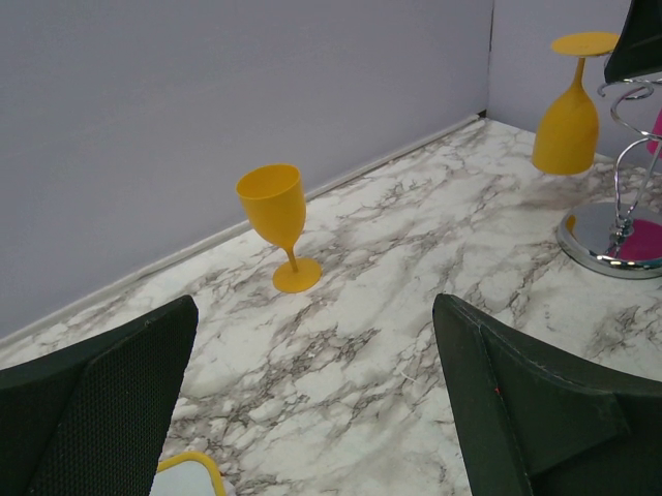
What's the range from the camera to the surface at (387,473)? 0.381 m
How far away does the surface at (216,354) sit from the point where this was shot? 0.521 m
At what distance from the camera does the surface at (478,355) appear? 0.106 m
